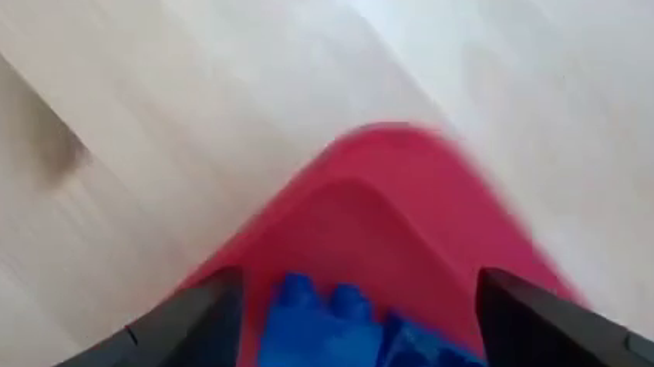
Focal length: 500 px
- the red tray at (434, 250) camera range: 6.7 inches.
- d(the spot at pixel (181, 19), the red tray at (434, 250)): 4.4 inches.
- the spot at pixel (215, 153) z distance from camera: 6.4 inches.
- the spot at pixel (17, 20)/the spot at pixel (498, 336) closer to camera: The spot at pixel (498, 336).
